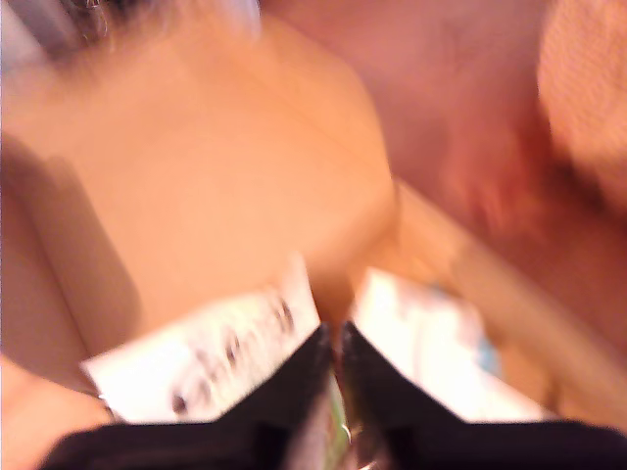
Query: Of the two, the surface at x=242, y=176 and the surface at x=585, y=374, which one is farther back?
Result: the surface at x=242, y=176
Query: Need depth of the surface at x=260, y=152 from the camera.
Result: about 29.6 cm
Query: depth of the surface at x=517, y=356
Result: about 25.5 cm
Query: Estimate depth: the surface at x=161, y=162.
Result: about 31.0 cm
